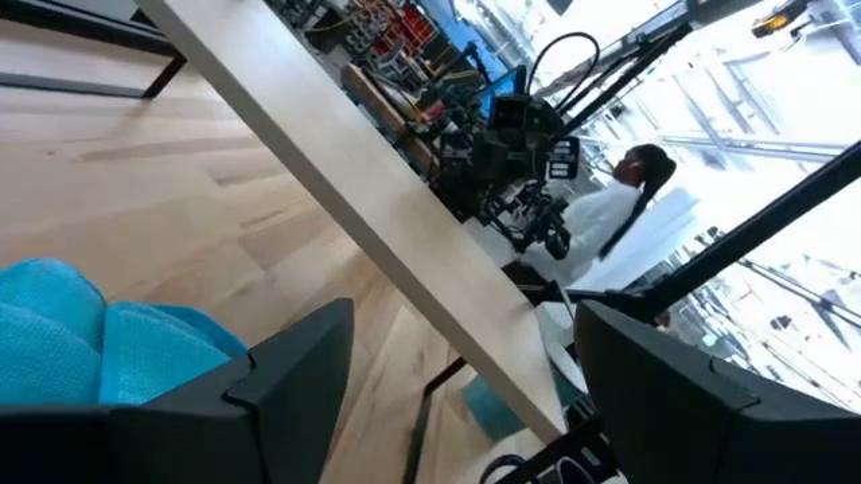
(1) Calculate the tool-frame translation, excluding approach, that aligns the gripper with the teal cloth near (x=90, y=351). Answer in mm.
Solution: 166mm left, then 57mm down
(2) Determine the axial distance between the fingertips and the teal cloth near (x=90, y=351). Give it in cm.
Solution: approx. 7.1cm
